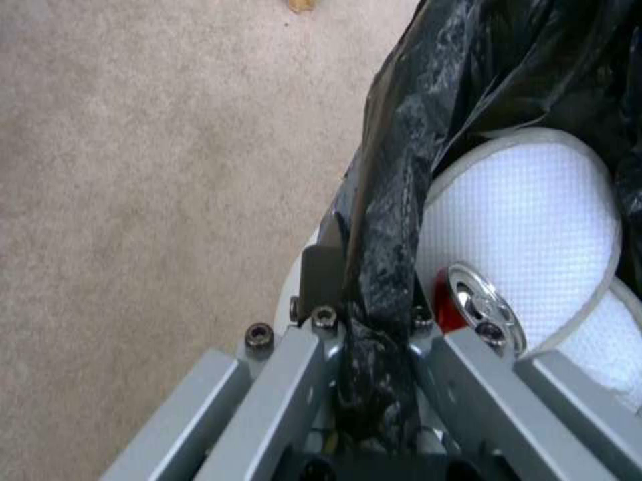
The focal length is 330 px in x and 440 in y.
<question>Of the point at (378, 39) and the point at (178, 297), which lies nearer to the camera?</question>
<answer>point at (178, 297)</answer>
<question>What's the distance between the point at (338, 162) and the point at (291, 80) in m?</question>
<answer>0.16</answer>
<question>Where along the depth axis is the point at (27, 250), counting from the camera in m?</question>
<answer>0.38</answer>
